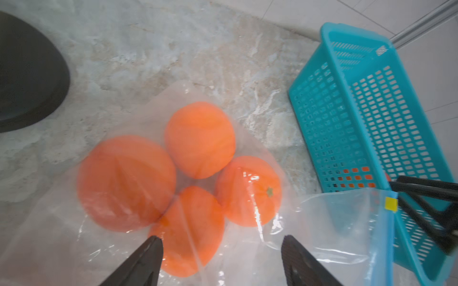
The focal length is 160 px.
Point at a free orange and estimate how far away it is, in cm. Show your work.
Pixel: (248, 185)
Endpoints: (224, 167), (273, 216)
Size in the image = sqrt((273 - 224)^2 + (216 - 167)^2) = 69 px
Actual size: about 7.0 cm
Depth = focal length * actual size / size in the image = 160 * 7.0 / 69 = 16.2 cm
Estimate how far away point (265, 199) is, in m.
0.163
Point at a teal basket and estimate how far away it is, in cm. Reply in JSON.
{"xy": [388, 146], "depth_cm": 35.3}
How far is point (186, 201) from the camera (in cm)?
14.1
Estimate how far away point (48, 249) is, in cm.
13.8
